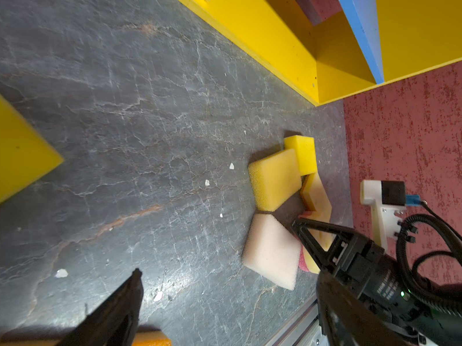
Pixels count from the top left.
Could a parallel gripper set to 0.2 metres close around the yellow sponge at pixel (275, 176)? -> yes
